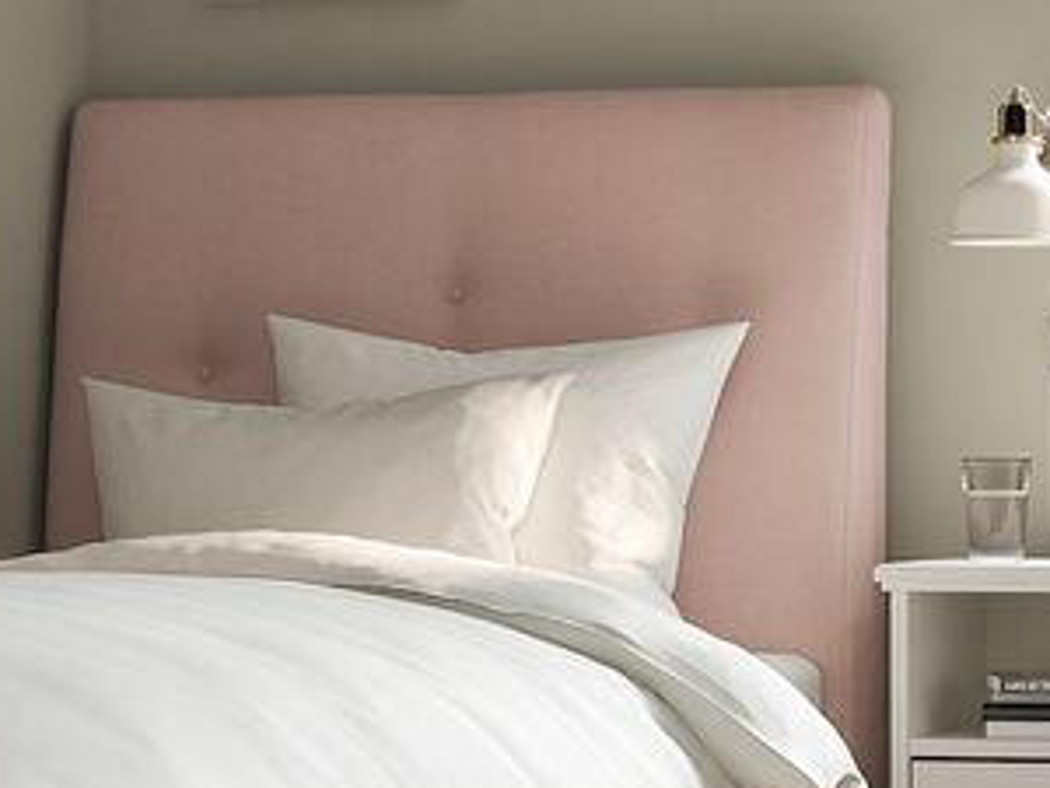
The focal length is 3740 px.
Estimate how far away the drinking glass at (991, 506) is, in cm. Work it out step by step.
Endpoints: (996, 455), (996, 558)
Physical size ~ 12.1 cm
Apparent size = 558 - 455 = 103 px
Depth = focal length * physical size / apparent size = 3740 * 12.1 / 103 = 439.4 cm
